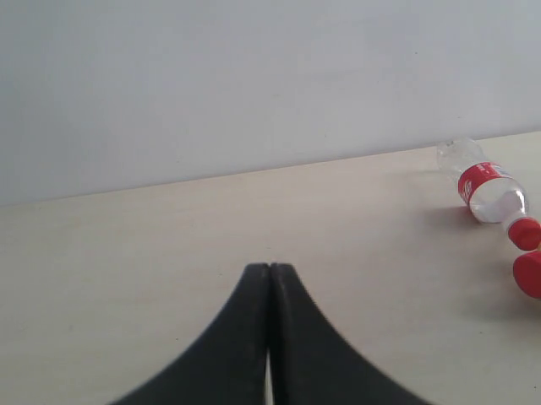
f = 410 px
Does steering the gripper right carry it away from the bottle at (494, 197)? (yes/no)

No.

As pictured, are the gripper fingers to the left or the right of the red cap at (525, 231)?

Left.

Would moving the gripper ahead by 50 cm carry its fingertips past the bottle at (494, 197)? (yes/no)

Yes.

